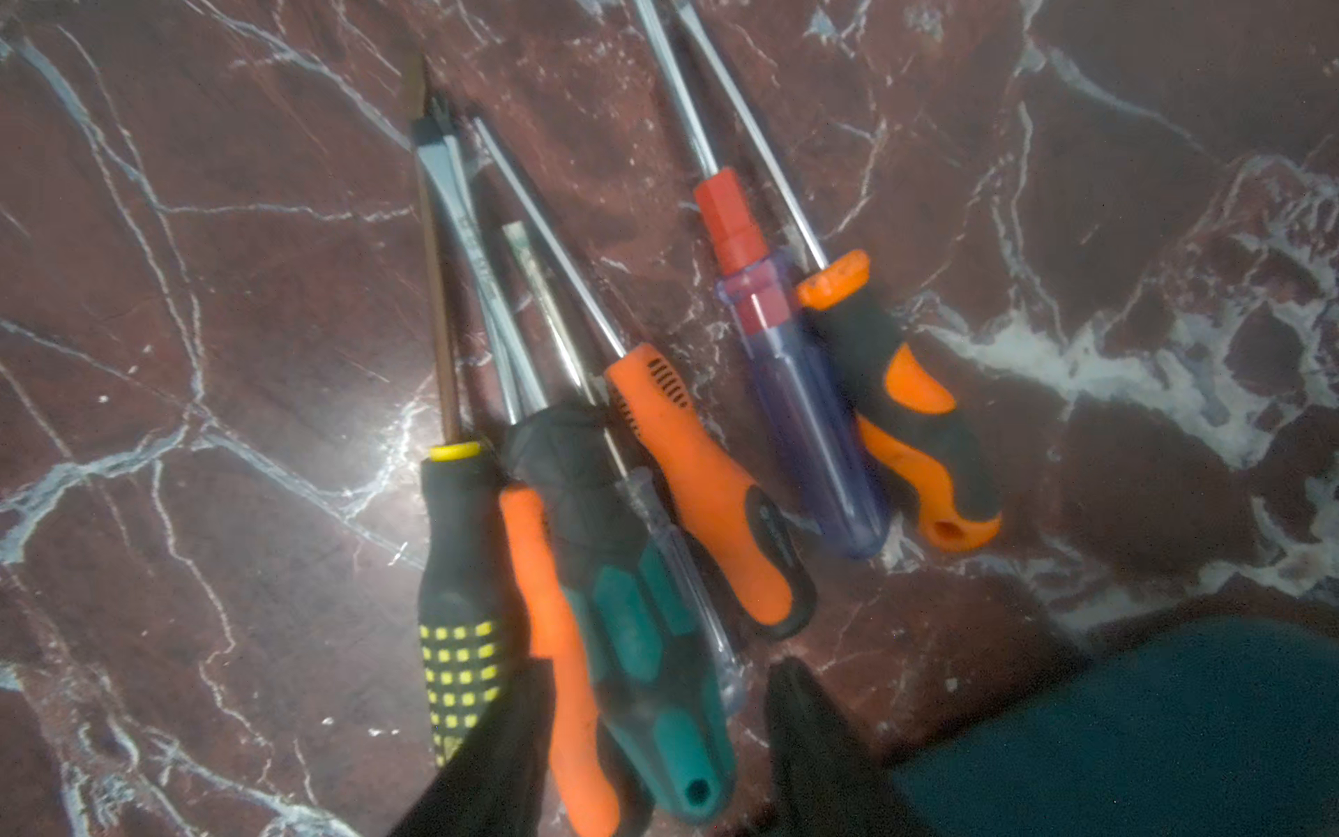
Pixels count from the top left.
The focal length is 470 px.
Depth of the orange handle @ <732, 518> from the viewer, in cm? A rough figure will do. 12 centimetres
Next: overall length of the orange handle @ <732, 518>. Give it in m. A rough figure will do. 0.08 metres
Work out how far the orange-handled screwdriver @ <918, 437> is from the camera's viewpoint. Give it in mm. 117 millimetres
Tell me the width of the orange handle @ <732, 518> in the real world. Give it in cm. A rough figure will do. 2 centimetres
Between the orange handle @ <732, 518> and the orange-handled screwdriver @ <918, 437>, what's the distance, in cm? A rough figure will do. 5 centimetres
